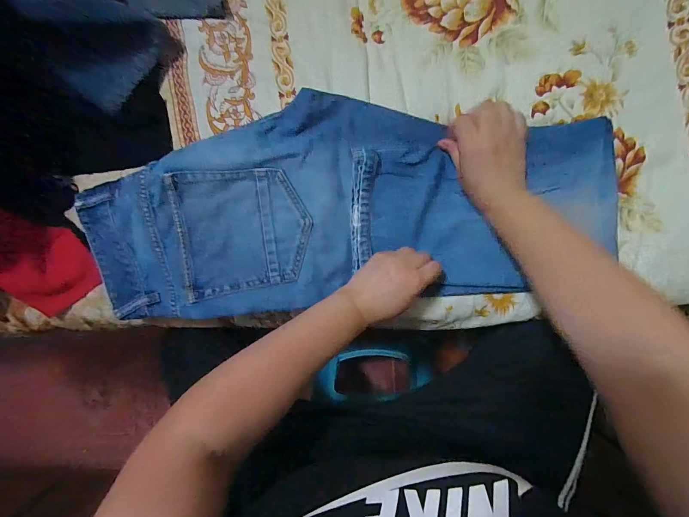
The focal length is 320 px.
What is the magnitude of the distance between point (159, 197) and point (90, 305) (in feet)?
0.672

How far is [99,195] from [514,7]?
1.847ft

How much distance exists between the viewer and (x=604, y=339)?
0.266 m

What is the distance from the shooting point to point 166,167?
40.4cm

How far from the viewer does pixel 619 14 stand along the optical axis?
0.371 m

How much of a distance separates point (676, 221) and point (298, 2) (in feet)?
1.688

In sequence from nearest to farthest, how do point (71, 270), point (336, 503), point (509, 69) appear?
point (336, 503), point (509, 69), point (71, 270)

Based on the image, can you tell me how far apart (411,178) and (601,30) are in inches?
10.60

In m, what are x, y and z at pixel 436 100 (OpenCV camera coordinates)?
(0.115, -0.198, 0.407)

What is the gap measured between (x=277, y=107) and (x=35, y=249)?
364 mm

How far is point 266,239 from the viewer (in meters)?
0.412

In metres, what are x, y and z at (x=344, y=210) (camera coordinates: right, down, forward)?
(0.000, -0.061, 0.412)

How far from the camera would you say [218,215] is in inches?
16.14

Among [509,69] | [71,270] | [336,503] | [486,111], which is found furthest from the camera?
[71,270]

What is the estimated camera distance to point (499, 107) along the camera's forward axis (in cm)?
34.9

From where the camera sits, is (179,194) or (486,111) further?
(179,194)

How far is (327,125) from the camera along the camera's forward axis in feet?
1.301

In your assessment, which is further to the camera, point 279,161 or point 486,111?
point 279,161

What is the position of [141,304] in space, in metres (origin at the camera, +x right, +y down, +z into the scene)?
(-0.266, 0.060, 0.425)

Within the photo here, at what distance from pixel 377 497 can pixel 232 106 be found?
445 millimetres

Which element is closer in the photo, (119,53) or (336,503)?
(336,503)

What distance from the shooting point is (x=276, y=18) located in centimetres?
42.4

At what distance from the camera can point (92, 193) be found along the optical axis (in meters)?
0.414
